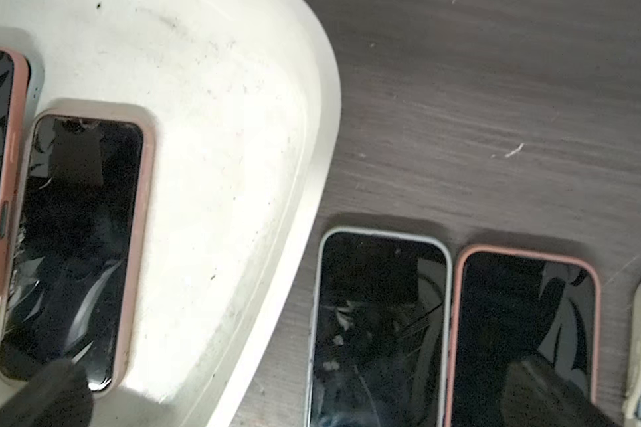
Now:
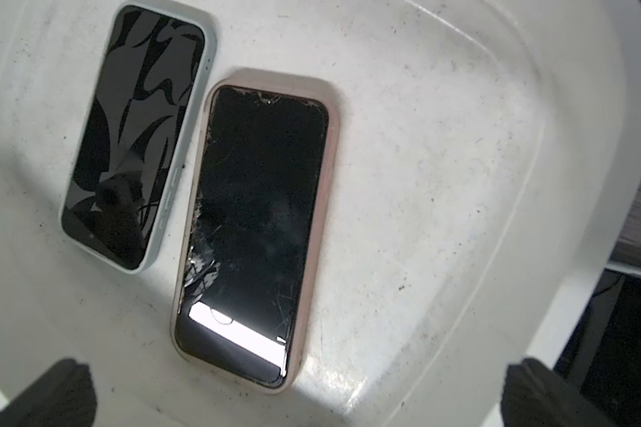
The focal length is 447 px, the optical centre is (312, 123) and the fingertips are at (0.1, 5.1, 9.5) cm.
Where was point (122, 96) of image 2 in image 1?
out of view
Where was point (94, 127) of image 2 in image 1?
out of view
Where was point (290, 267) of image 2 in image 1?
[113, 276]
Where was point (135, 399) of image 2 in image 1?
out of view
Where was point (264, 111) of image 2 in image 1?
[84, 135]
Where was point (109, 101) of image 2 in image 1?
out of view
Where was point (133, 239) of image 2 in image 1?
out of view
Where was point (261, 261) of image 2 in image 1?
[84, 274]
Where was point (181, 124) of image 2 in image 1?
[4, 153]
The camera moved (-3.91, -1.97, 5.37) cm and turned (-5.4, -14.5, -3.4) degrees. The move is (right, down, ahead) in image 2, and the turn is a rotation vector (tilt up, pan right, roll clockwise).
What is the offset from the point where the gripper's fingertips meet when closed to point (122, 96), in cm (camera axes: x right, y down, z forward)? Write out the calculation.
In image 1: out of view, so can't triangulate
Depth ≈ 27.9 cm
Right of the camera ≈ -11.9 cm
Down from the camera ≈ -1.5 cm
Offset = (right, down, depth) - fingertips = (-11.9, -1.5, 27.9) - (0.1, 5.1, 9.5) = (-12.0, -6.6, 18.4) cm
Between the fingers? no
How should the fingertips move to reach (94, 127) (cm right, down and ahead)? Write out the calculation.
In image 1: out of view, so can't triangulate
Depth ≈ 28.6 cm
Right of the camera = (x - centre x) · depth / focal length = (94 - 312) · 28.6 / 447 = -13.9 cm
Down from the camera = (y - centre y) · depth / focal length = (127 - 123) · 28.6 / 447 = 0.3 cm
Offset = (right, down, depth) - fingertips = (-13.9, 0.3, 28.6) - (0.1, 5.1, 9.5) = (-14.0, -4.8, 19.1) cm
Between the fingers? no
